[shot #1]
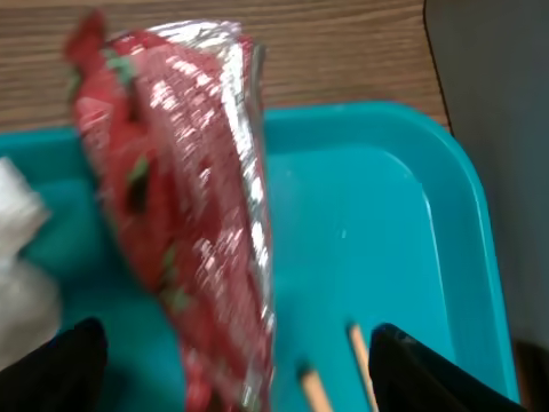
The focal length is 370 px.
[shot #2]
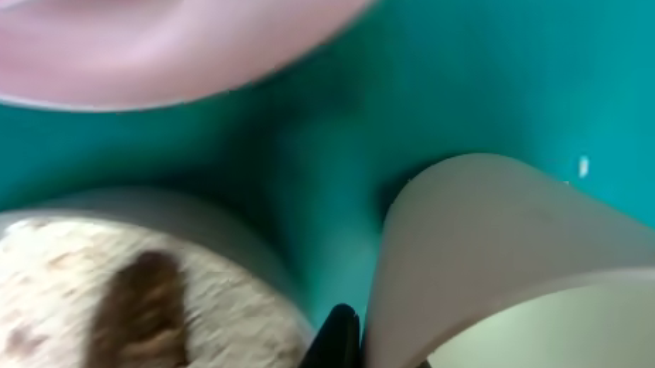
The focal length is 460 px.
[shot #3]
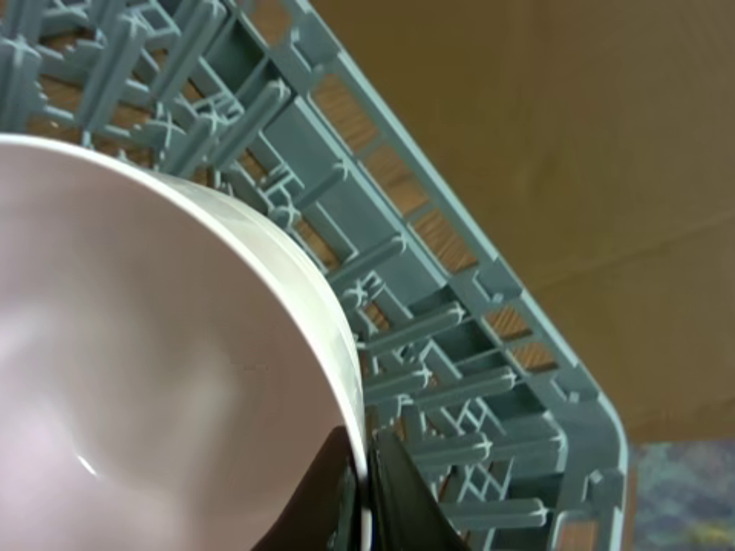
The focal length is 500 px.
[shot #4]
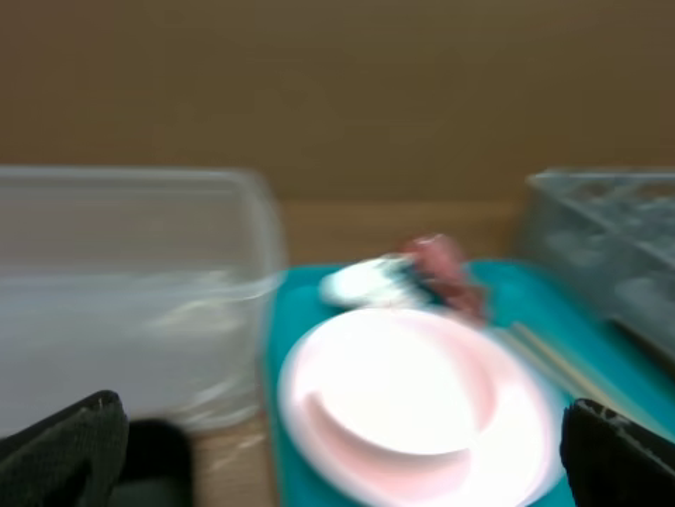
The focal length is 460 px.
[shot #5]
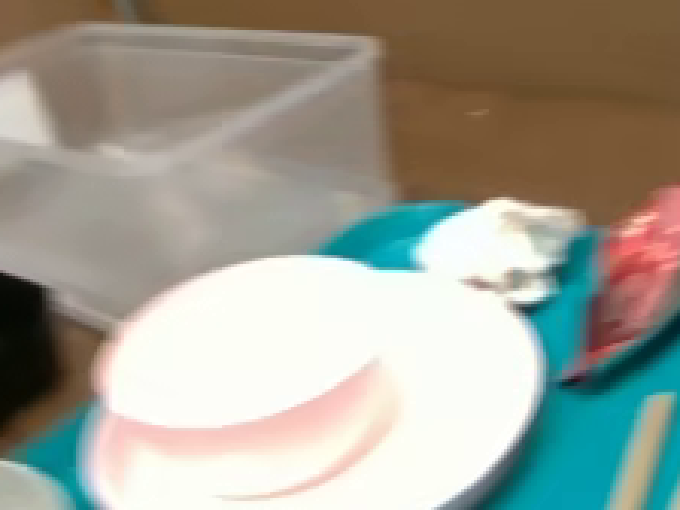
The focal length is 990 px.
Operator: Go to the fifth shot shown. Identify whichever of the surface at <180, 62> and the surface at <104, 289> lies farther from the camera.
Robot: the surface at <180, 62>
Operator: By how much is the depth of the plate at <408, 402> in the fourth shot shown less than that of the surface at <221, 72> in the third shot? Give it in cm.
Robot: 5.7 centimetres
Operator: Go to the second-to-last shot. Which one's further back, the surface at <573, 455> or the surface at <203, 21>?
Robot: the surface at <203, 21>
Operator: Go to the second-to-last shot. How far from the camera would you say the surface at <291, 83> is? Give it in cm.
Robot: 55.9 centimetres
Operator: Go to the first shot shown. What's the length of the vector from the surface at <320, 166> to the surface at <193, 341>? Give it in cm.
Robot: 8.7 centimetres
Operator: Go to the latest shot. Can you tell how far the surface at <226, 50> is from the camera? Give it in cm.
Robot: 64.5 centimetres
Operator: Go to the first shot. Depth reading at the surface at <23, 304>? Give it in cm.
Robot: 10.3 centimetres
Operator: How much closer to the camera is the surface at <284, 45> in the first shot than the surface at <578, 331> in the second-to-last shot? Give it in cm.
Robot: 26.0 centimetres
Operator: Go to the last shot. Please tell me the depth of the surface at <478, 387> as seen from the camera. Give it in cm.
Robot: 39.4 centimetres
